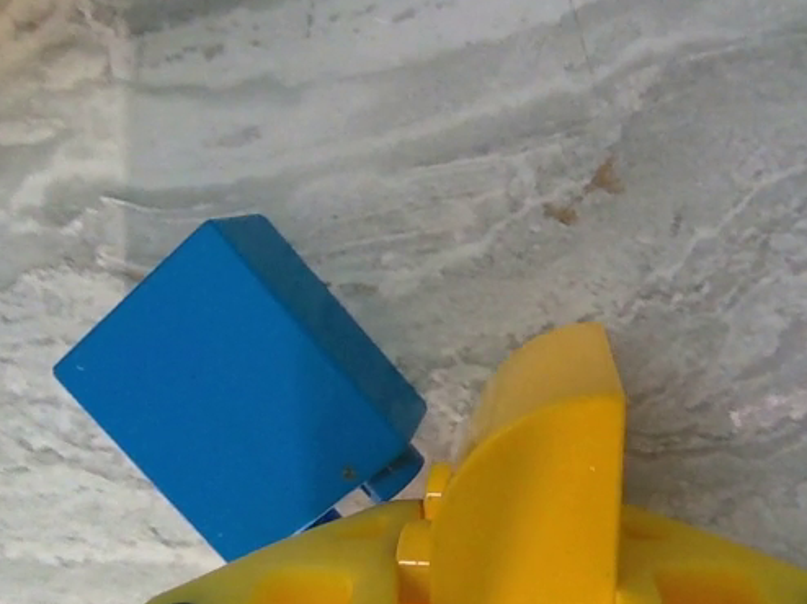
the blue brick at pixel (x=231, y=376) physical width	3.8cm.
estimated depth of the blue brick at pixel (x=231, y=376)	8.2cm.
